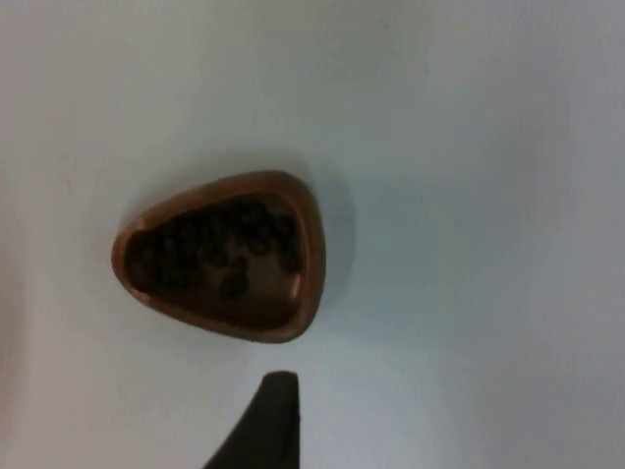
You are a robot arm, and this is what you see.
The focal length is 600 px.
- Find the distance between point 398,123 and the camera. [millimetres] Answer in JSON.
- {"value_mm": 282}
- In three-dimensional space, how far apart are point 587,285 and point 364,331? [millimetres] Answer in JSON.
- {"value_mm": 106}
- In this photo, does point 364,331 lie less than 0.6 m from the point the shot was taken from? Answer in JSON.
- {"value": true}
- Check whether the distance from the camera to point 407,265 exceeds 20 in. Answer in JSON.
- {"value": false}
